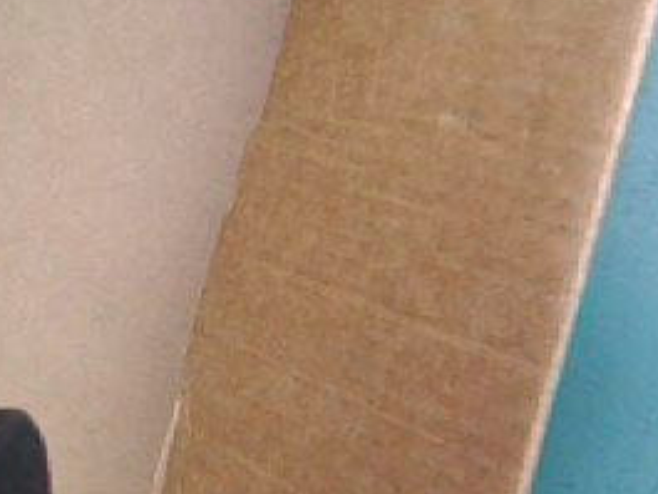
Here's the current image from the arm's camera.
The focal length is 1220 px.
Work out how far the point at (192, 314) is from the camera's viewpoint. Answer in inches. 12
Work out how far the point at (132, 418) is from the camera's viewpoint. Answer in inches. 12
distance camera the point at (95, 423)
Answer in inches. 13
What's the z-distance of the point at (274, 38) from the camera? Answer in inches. 12
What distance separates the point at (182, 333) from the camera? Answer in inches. 12
